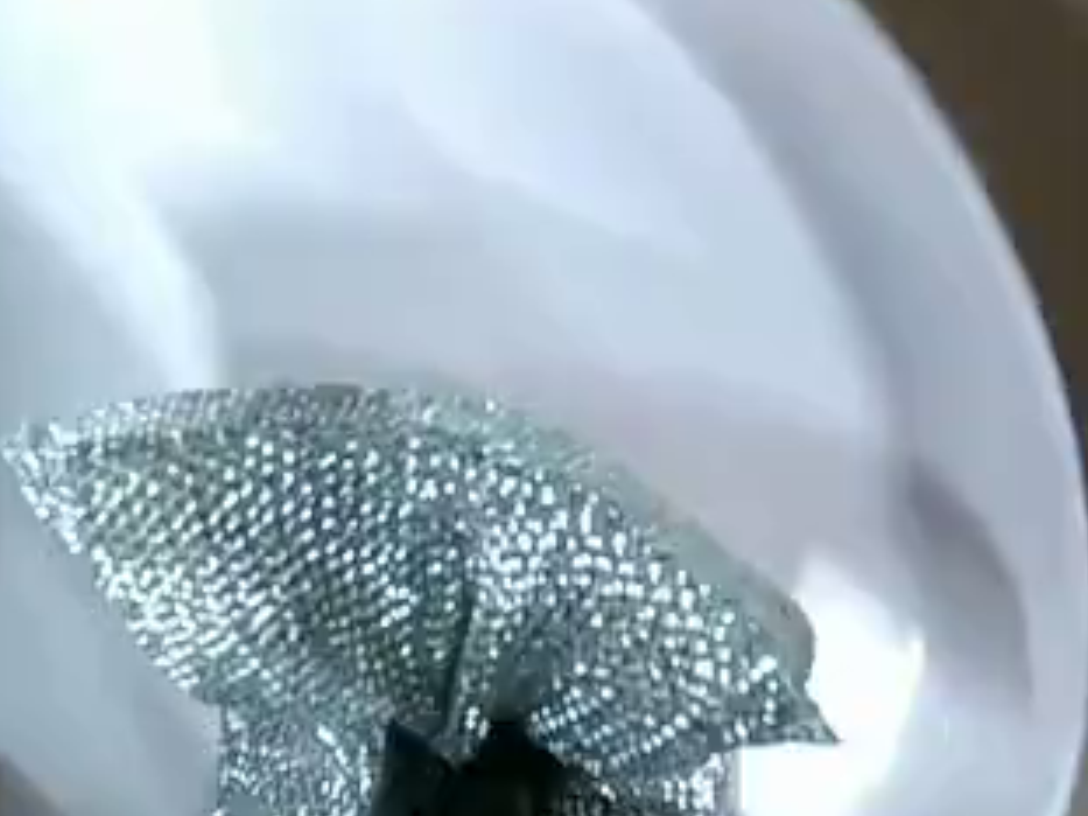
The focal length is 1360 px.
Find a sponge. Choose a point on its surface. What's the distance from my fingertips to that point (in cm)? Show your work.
Where the fingertips would meet: pixel (469, 786), depth: about 15.6 cm
Sponge: pixel (418, 569), depth: about 14.4 cm
Forward = object depth - fingertip depth = 14.4 - 15.6 = -1.2 cm
Right of the fingertips: about -0.5 cm
Down from the fingertips: about -2.7 cm
Straight-line distance = sqrt(forward^2 + right^2 + down^2) = sqrt((-1.2)^2 + (-0.5)^2 + (-2.7)^2) = 3.0 cm
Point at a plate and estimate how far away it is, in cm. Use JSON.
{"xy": [330, 169], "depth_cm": 15.2}
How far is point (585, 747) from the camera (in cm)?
14.7
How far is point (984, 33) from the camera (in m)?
0.127
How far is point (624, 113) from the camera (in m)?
0.139
